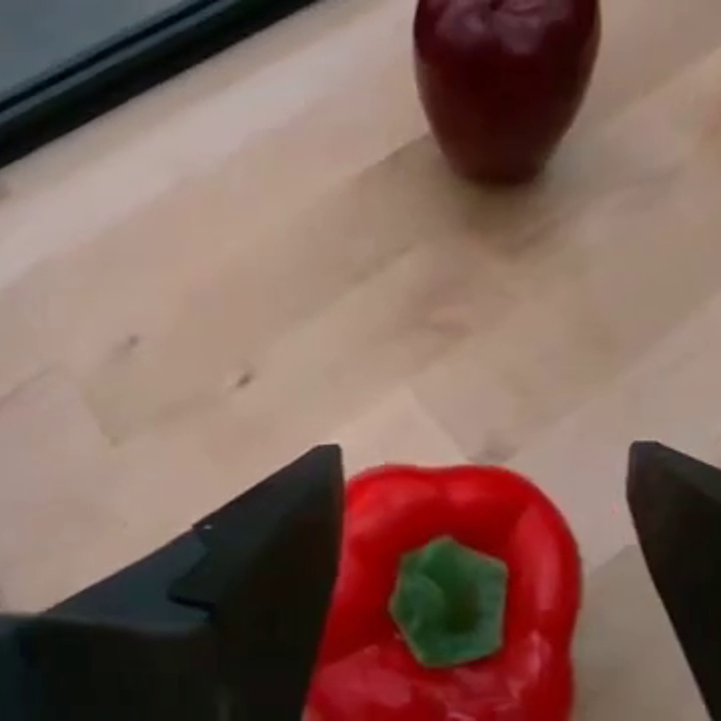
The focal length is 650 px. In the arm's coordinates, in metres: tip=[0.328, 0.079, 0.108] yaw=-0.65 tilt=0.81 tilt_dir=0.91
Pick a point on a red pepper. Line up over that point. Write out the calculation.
Red pepper: pixel (447, 599)
Spot straight below the gripper: (464, 539)
Gap right in the image ≈ -0.005 m
Gap up in the image ≈ -0.014 m
Image right, in the arm's axes = (cos(yaw), sin(yaw)) = (cos(-0.65), sin(-0.65)) = (0.796, -0.605)
Image up, in the arm's axes = (-sin(yaw), cos(yaw)) = (0.605, 0.796)
Move = gap right × image right + gap up × image up = -0.005 × (0.796, -0.605) + (-0.014) × (0.605, 0.796) = (-0.012, -0.008) m
Goal = tip + move = (0.328, 0.079) + (-0.012, -0.008) = (0.316, 0.071) m
Distance to move = √((-0.012)² + (-0.008)²) = 0.014 m
Lined up before moving (within 0.02 m)? 0.014 < 0.02, so yes
